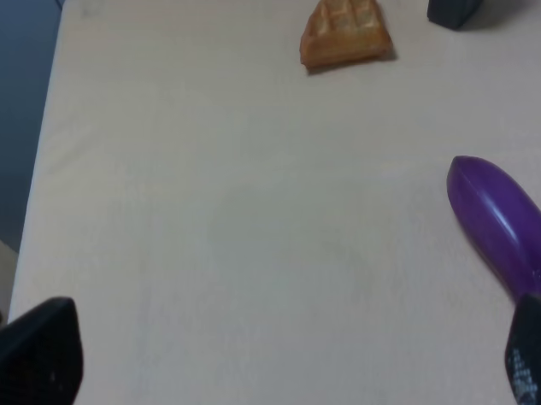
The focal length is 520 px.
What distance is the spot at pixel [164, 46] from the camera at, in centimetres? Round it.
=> Maybe 53 cm.
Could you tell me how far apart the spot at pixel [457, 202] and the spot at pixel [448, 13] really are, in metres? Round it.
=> Somewhere around 0.22 m.
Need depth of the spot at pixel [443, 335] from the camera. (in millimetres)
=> About 348 mm.
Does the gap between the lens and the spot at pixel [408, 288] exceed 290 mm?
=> yes
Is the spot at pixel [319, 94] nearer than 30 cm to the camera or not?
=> no
